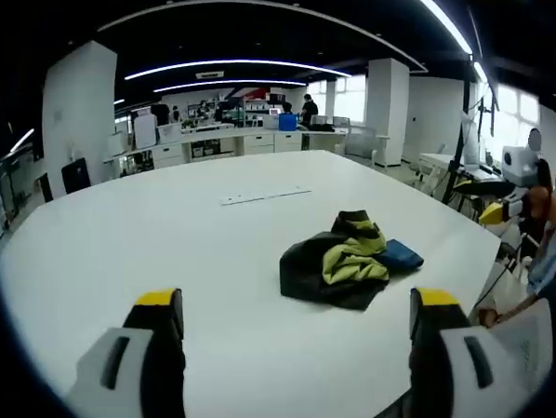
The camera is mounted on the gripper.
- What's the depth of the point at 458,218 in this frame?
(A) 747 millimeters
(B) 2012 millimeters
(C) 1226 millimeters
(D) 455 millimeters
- (D) 455 millimeters
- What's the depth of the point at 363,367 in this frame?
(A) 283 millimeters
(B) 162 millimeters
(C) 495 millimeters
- (B) 162 millimeters
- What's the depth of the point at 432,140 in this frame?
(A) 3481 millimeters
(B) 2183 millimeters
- (A) 3481 millimeters
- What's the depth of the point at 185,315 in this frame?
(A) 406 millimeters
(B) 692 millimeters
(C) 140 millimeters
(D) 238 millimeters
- (D) 238 millimeters
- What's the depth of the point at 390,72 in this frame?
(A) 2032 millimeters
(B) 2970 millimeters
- (B) 2970 millimeters
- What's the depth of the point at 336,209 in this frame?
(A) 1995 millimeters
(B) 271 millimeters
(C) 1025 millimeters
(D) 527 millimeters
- (D) 527 millimeters
